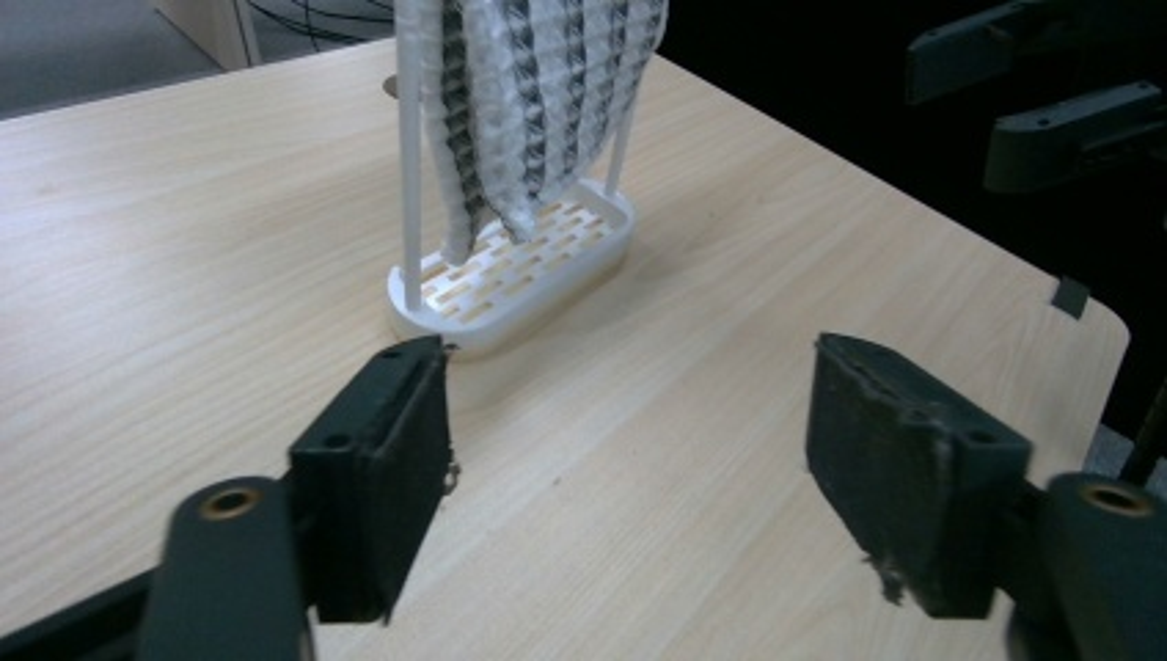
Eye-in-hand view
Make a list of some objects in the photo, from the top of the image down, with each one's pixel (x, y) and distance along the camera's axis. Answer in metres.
1. gray patterned towel: [521, 97]; 0.212 m
2. white towel rack: [483, 304]; 0.321 m

